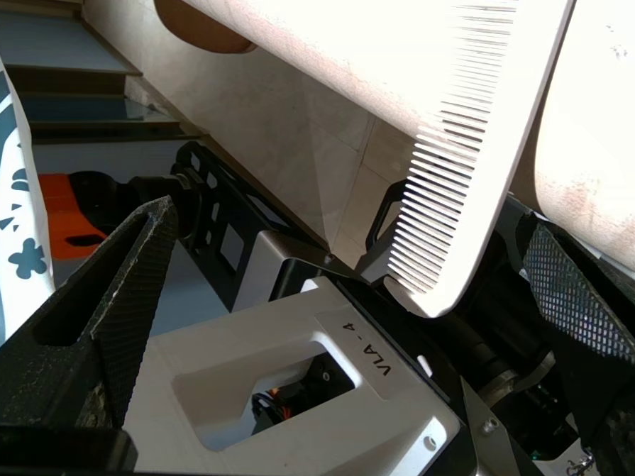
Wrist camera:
Distance of the spot at pixel (340,173) from the lens, in cm? Answer in a sentence.
The estimated depth of the spot at pixel (340,173) from the camera is 127.0 centimeters.

Which one is closer to the lens, the white comb located at (479,140) or the spot at pixel (24,419), in this image? Answer in a sentence.
When the white comb located at (479,140) and the spot at pixel (24,419) are compared by distance to the camera, the closer is the spot at pixel (24,419).

How far is the spot at pixel (172,66) from me, looking through this camera, in cm? Answer in a sentence.
The spot at pixel (172,66) is at a depth of 198.7 centimeters.

distance from camera to the spot at pixel (343,137), in cm? Answer in a sentence.
In camera coordinates, the spot at pixel (343,137) has a depth of 123.5 centimeters.

The spot at pixel (440,128) and the spot at pixel (624,192): which is further from the camera? Answer in a sentence.
Of the spot at pixel (440,128) and the spot at pixel (624,192), the more remote from the camera is the spot at pixel (440,128).

